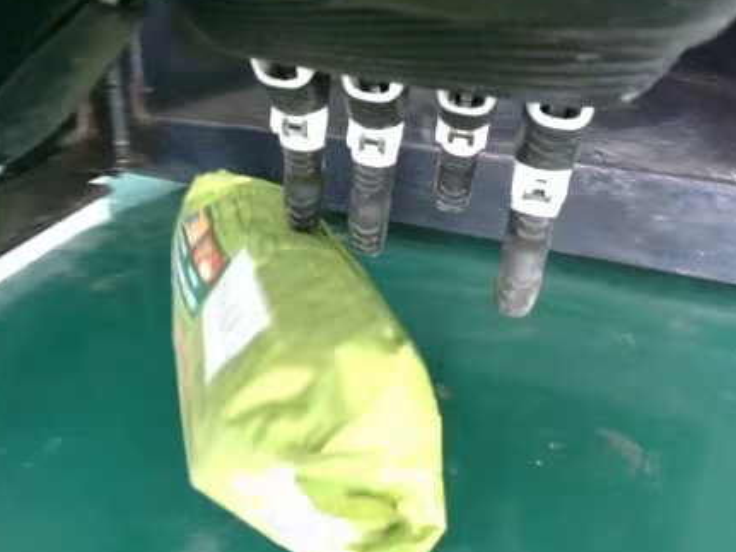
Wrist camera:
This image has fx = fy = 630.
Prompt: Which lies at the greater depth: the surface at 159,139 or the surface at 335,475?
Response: The surface at 159,139.

